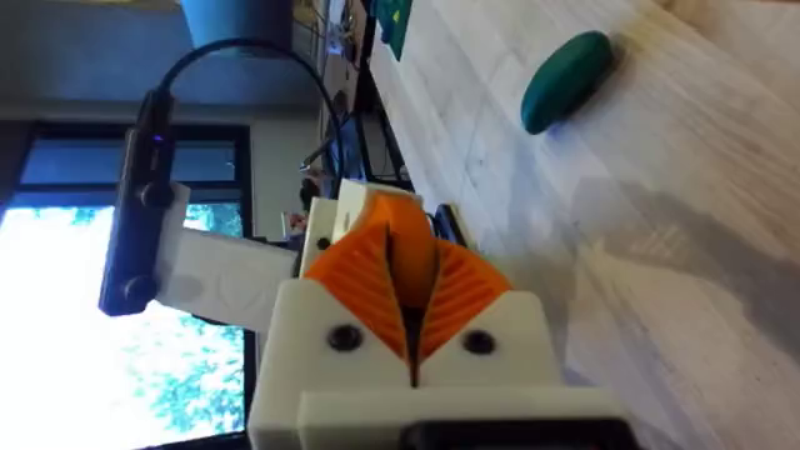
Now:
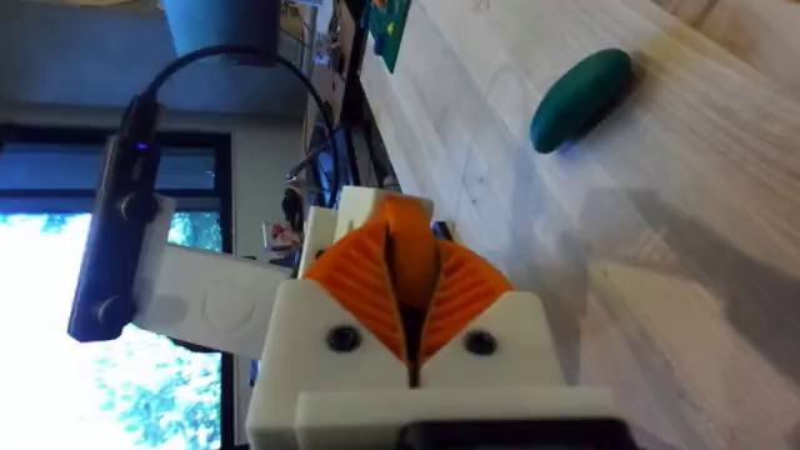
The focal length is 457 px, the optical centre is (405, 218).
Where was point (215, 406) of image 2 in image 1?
[239, 394]
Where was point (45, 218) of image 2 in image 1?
[75, 211]
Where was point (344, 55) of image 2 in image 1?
[356, 44]
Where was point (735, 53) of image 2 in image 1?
[702, 32]
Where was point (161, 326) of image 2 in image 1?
[180, 303]
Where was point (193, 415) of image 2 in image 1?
[218, 402]
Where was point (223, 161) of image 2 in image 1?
[242, 153]
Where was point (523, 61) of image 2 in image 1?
[516, 46]
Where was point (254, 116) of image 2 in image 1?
[271, 108]
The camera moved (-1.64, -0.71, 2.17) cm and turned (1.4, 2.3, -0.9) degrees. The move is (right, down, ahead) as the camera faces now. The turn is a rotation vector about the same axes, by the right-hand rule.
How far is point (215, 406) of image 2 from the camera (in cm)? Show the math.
Match in image 1: (239, 394)
Lens distortion: small
Corrected for the turn = (239, 394) rotated by (-1.4, -2.3, 0.9) degrees = (213, 407)
Disparity in x = 213 − 215 = -2 px, too small to triangulate
Estimated depth ≈ 309.5 cm
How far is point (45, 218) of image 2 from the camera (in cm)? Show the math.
Match in image 1: (75, 211)
Lens distortion: small
Corrected for the turn = (75, 211) rotated by (-1.4, -2.3, 0.9) degrees = (46, 217)
Disparity in x = 46 − 45 = 1 px, too small to triangulate
Estimated depth ≈ 337.7 cm
